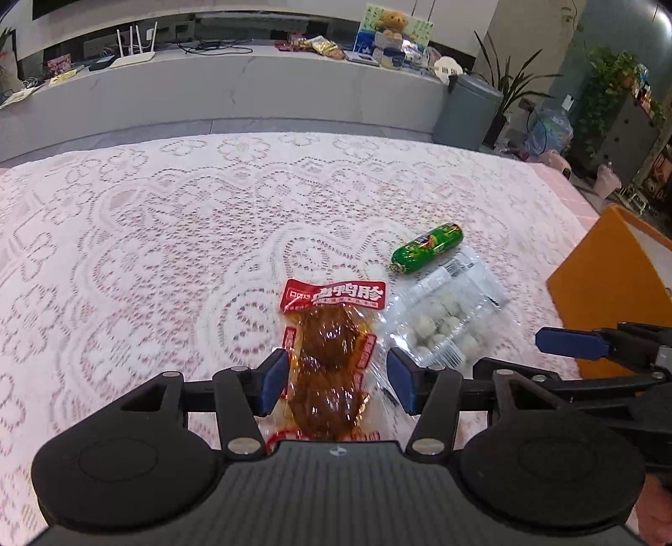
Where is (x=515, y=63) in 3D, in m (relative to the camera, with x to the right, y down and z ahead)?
(1.086, -1.328, 1.318)

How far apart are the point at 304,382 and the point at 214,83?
51.94 inches

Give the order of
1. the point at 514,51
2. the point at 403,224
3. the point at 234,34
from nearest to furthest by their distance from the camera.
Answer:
1. the point at 403,224
2. the point at 234,34
3. the point at 514,51

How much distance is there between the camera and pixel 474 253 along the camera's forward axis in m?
0.262

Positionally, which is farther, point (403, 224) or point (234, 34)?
point (234, 34)

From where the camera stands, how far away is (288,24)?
1114 mm

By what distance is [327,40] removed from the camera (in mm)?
1138

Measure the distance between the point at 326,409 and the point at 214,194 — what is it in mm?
209

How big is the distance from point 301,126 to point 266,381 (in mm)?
1360

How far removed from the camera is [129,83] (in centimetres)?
88.2

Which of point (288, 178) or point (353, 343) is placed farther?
point (288, 178)

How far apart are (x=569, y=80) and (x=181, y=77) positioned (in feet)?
8.070

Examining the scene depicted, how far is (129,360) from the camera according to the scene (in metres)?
0.157

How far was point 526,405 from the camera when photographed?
77 millimetres

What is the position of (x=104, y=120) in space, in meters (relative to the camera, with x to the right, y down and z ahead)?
(-1.017, -0.709, 0.956)

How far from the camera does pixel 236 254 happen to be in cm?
22.4

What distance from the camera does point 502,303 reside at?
24.3cm

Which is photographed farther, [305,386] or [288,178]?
[288,178]

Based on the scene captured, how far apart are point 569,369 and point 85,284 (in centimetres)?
40.4

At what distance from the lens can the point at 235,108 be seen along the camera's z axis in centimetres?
115.3

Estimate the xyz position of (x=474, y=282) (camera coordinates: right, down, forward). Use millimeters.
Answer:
(113, 0, 239)

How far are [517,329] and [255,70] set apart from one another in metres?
1.301

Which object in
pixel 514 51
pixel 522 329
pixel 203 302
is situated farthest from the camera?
pixel 514 51
